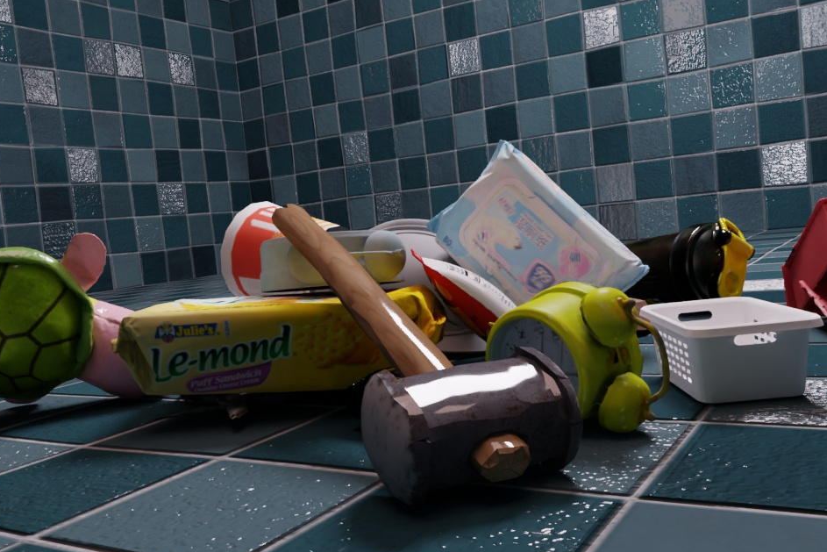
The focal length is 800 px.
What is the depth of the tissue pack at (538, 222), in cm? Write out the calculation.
Endpoints: (497, 143), (642, 276)
Actual span ≈ 17.7 cm
Span in pixels = √((642 - 497)² + (276 - 143)²) = 197 px
Depth = focal length · actual span / span in pixels = 800 · 17.7 / 197 = 71.9 cm
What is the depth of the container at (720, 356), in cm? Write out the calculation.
Endpoints: (660, 336), (823, 322)
Actual span ≈ 10.8 cm
Span in pixels = √((823 - 660)² + (336 - 322)²) = 164 px
Depth = focal length · actual span / span in pixels = 800 · 10.8 / 164 = 52.7 cm
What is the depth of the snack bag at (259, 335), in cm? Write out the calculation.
Endpoints: (114, 350), (441, 332)
Actual span ≈ 25.2 cm
Span in pixels = √((441 - 114)² + (350 - 332)²) = 327 px
Depth = focal length · actual span / span in pixels = 800 · 25.2 / 327 = 61.7 cm
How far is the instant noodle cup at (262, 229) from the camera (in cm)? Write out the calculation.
Endpoints: (233, 295), (321, 219)
Actual span ≈ 13.5 cm
Span in pixels = √((321 - 233)² + (295 - 219)²) = 116 px
Depth = focal length · actual span / span in pixels = 800 · 13.5 / 116 = 93.1 cm
